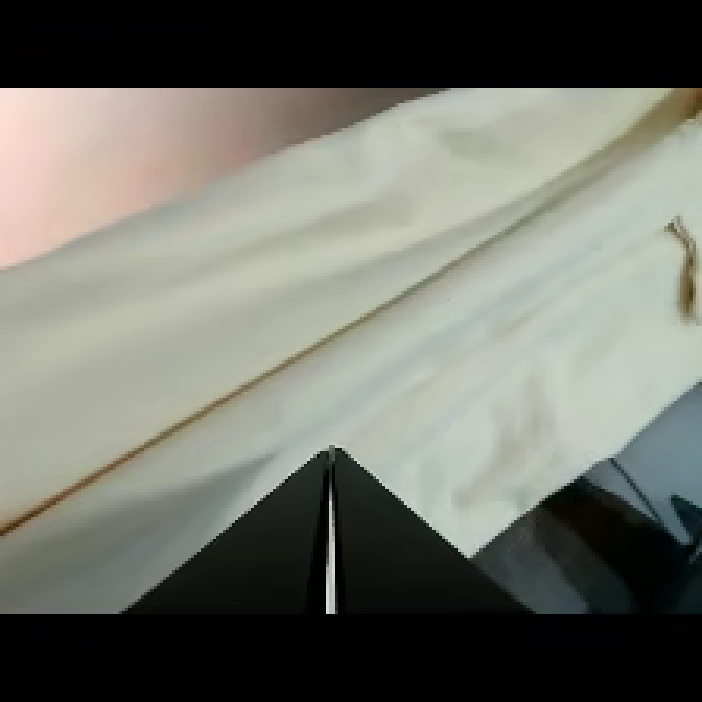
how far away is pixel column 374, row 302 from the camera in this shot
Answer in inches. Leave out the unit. 9.2
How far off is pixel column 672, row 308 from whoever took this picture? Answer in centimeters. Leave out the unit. 34.8
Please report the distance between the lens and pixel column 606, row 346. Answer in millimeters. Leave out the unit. 319
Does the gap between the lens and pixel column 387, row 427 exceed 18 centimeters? yes
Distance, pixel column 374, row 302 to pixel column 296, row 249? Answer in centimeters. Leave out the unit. 3.6
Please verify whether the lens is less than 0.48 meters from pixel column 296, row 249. yes
